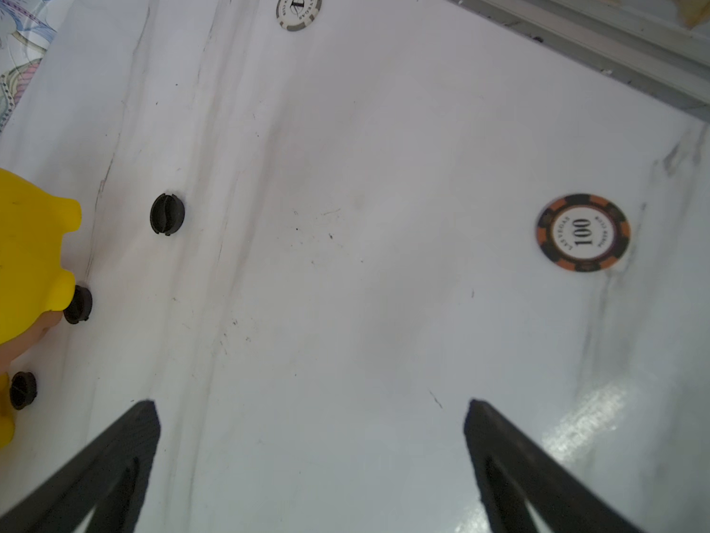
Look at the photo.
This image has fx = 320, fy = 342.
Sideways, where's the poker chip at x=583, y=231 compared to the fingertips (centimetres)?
right 15.0 cm
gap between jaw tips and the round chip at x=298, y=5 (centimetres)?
29.0 cm
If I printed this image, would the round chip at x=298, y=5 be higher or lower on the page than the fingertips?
higher
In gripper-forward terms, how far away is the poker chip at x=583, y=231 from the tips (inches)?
3.8 in
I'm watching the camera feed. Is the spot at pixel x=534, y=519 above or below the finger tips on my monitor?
below
